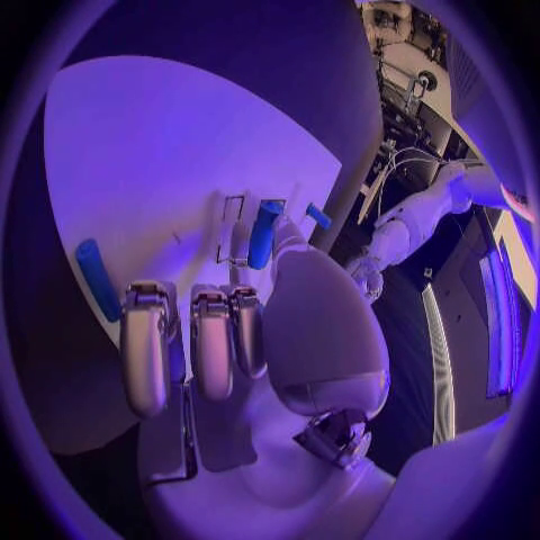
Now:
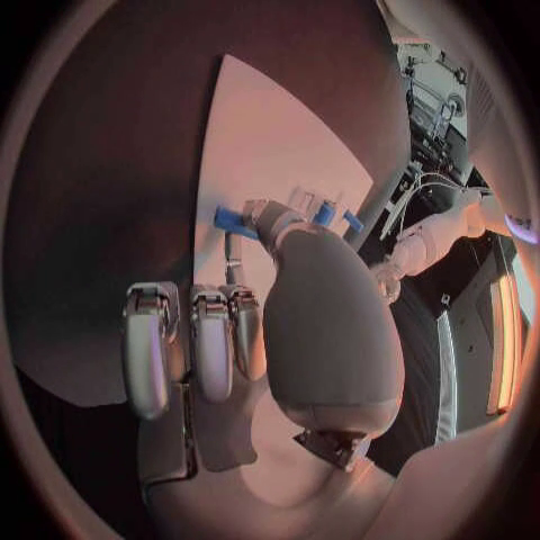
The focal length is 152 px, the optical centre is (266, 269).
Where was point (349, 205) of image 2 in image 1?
[312, 197]
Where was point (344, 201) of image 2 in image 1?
[304, 194]
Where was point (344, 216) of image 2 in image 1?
[307, 212]
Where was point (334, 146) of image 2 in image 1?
[273, 123]
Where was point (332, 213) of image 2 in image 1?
[279, 217]
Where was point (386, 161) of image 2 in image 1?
[356, 141]
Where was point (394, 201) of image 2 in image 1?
[369, 184]
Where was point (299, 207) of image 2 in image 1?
[228, 219]
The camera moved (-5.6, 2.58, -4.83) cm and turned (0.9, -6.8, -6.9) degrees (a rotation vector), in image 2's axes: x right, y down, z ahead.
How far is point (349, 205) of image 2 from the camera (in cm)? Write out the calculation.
Match in image 1: (312, 197)
Lens distortion: too large to triangulate
Depth ≈ 29.3 cm
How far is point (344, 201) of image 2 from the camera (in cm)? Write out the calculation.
Match in image 1: (304, 194)
Lens distortion: too large to triangulate
Depth ≈ 26.8 cm
